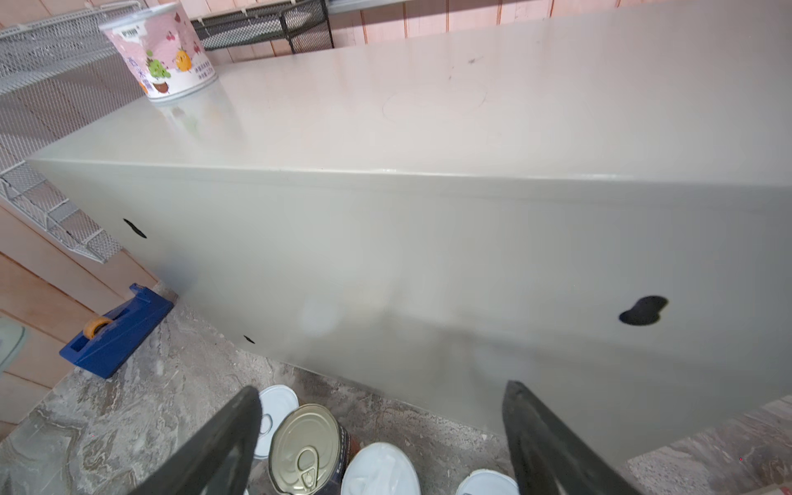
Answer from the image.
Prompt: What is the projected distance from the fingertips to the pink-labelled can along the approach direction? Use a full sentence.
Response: The approach depth from the fingertips to the pink-labelled can is about 24.2 cm.

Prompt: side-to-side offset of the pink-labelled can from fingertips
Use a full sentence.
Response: The lateral shift required before the jaws line up with the pink-labelled can is 19.7 cm to the left.

